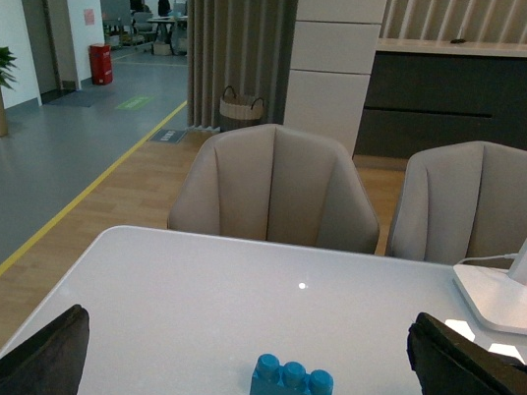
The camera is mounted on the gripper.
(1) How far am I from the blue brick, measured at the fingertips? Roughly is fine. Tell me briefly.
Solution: Estimated at 0.39 m.
